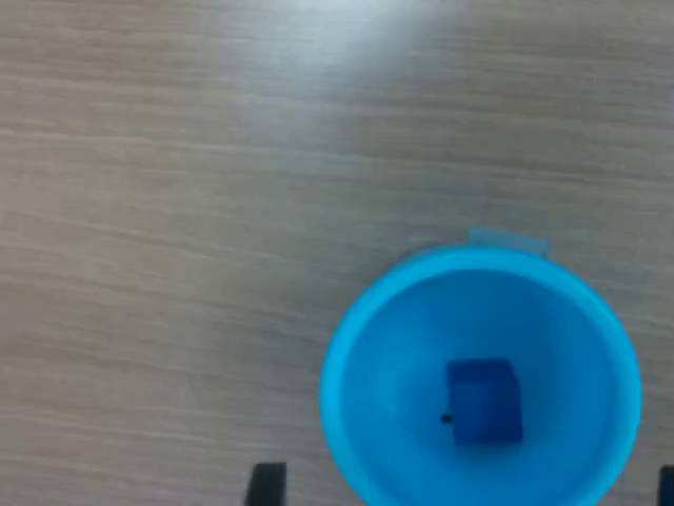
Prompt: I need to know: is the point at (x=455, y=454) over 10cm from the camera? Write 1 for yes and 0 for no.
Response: 1

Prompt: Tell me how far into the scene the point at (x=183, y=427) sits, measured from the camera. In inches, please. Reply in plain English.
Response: Along the camera's viewing axis, the point at (x=183, y=427) is 11.6in out.

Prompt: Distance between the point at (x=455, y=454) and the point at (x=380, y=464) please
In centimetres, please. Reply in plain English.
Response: The real-world distance between the point at (x=455, y=454) and the point at (x=380, y=464) is approximately 4.3cm.

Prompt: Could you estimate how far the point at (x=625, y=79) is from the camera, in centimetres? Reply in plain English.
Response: The estimated depth of the point at (x=625, y=79) from the camera is 25.5cm.

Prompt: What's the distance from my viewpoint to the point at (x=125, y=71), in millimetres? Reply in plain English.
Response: The camera sees the point at (x=125, y=71) at a depth of 273mm.

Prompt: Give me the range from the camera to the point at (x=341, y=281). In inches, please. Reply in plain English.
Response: Seen from the camera, the point at (x=341, y=281) lies at a depth of 11.0in.

